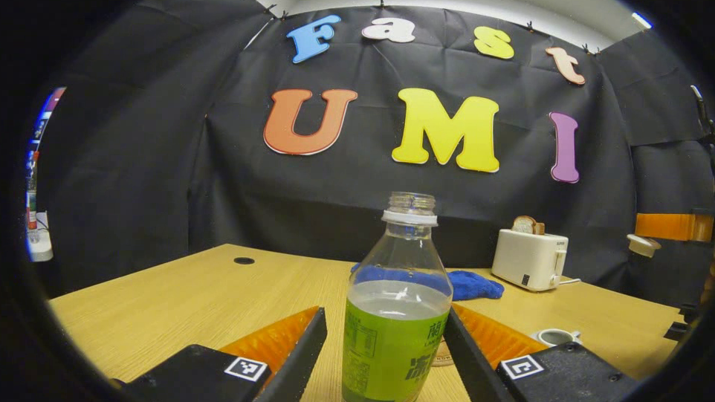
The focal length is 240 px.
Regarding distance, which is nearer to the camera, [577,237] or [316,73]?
[577,237]

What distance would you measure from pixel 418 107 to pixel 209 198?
2.383 feet

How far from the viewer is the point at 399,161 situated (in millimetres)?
633

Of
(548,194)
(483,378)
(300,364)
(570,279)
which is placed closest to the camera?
(483,378)

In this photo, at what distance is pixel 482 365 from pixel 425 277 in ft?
0.188

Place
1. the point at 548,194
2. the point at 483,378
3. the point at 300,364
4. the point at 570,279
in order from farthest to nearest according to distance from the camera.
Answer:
the point at 548,194, the point at 570,279, the point at 300,364, the point at 483,378

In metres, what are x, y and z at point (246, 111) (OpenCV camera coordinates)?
(-0.373, -0.337, 0.665)

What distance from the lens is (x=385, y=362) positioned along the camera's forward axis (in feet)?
0.302

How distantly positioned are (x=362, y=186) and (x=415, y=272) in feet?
1.749

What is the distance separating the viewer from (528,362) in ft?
0.170

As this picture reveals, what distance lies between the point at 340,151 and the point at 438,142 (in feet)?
0.923

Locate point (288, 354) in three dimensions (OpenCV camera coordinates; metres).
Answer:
(-0.036, 0.082, 0.086)

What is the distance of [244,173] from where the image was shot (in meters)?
0.648

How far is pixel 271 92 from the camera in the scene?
0.683m

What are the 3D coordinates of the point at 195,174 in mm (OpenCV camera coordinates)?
(-528, -101, 625)

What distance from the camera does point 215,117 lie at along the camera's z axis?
2.132ft

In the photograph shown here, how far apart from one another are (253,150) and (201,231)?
34.2 cm

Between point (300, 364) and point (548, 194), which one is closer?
point (300, 364)

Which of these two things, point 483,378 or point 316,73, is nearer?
point 483,378

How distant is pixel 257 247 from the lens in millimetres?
654

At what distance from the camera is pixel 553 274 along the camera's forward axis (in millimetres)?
389

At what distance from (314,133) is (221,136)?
1.053ft

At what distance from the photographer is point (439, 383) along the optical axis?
151mm
